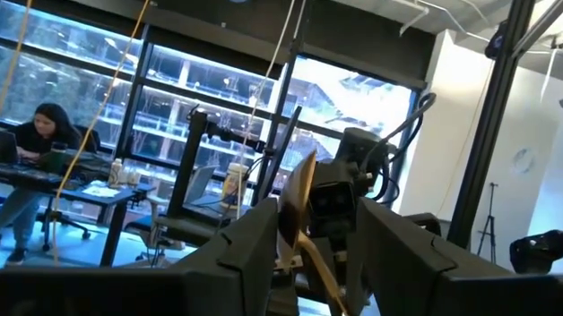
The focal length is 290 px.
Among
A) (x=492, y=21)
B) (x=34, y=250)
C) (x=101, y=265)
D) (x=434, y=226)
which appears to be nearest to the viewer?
(x=434, y=226)

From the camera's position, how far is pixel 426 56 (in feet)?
11.269

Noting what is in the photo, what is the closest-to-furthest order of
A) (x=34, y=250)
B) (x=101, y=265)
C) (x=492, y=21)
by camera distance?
(x=101, y=265) → (x=34, y=250) → (x=492, y=21)

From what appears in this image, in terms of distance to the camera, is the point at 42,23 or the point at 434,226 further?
the point at 42,23

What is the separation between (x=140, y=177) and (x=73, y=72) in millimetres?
1750

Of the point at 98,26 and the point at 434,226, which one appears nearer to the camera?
the point at 434,226

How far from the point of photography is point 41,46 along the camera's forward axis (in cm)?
310.8

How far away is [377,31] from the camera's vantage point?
3408mm

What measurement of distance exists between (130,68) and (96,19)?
0.623 meters

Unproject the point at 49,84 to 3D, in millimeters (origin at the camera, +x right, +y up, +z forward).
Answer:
(-2457, 778, 3061)

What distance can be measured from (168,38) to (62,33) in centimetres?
112.1

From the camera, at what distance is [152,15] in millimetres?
3163

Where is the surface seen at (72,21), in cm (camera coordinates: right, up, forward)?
(-225.7, 147.8, 311.9)

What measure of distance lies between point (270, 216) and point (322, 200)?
219mm

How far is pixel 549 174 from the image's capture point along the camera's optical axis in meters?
2.887

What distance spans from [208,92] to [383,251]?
3446 millimetres

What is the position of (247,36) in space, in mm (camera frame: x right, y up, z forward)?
(-376, 1361, 3251)

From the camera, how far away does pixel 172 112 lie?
10.822 ft

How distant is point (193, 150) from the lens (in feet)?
3.423

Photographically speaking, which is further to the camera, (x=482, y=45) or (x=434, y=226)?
(x=482, y=45)

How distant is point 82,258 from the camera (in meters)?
2.413

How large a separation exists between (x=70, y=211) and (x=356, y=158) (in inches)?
134.70

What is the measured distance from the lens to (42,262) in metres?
2.211
